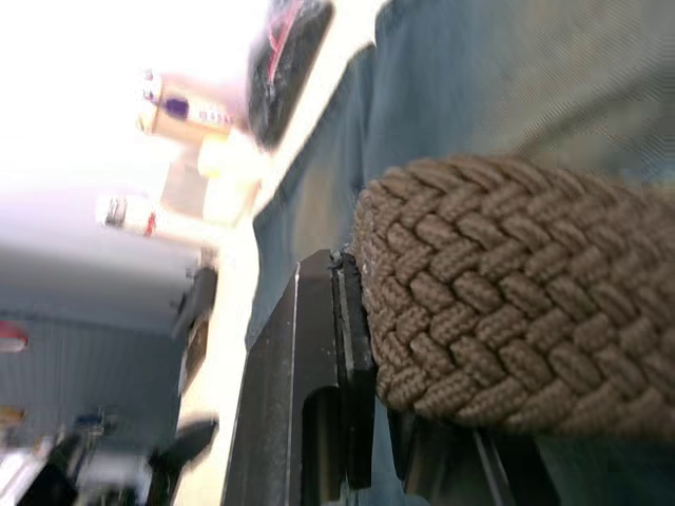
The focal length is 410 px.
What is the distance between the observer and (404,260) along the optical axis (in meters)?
0.060

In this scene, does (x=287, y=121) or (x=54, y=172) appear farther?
(x=54, y=172)

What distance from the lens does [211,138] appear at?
2.280ft

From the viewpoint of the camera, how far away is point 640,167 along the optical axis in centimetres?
12.7

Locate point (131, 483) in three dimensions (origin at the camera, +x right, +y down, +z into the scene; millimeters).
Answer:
(-135, 154, 267)

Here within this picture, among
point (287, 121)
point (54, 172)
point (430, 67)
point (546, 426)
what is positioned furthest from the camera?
point (54, 172)

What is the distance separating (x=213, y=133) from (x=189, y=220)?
0.205 m

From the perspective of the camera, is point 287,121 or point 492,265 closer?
point 492,265

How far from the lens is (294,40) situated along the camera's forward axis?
502 millimetres

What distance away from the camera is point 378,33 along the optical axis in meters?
0.335

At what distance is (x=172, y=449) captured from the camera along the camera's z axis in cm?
28.3

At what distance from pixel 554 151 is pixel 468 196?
4.78 inches

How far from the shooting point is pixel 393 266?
2.41 inches

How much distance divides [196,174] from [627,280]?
78.7cm

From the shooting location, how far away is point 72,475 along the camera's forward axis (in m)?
0.253

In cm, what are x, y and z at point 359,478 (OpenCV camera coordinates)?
(0.3, 3.7, 6.5)

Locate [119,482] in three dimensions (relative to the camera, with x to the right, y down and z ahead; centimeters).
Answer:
(-14.2, 15.2, 26.5)

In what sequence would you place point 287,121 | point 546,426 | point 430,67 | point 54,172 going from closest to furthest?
point 546,426 → point 430,67 → point 287,121 → point 54,172

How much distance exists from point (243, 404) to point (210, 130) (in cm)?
69.1

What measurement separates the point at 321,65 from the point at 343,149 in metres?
0.197

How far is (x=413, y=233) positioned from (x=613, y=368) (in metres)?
0.032

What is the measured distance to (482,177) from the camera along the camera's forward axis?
61 millimetres

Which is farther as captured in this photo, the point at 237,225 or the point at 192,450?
the point at 237,225
